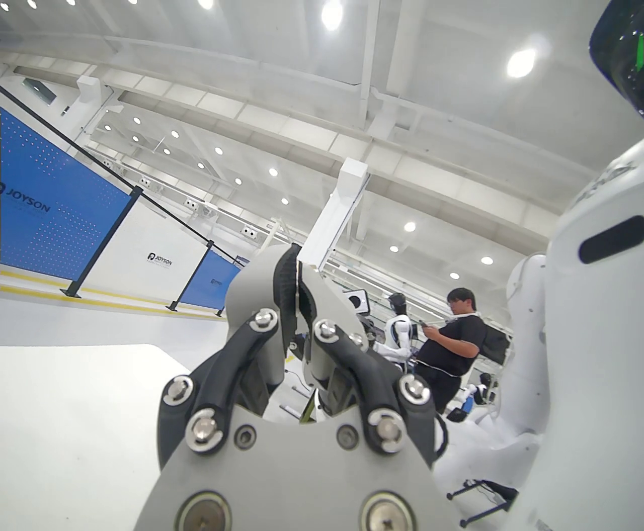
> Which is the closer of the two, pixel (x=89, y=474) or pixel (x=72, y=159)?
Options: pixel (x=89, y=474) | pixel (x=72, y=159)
pixel (x=89, y=474)
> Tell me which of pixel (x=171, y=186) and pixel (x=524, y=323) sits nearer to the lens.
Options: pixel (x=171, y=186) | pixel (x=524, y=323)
pixel (x=524, y=323)
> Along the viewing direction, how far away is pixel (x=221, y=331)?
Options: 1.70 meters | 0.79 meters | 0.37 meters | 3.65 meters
3.65 meters
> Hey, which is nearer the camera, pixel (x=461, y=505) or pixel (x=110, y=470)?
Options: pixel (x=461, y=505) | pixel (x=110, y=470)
pixel (x=110, y=470)
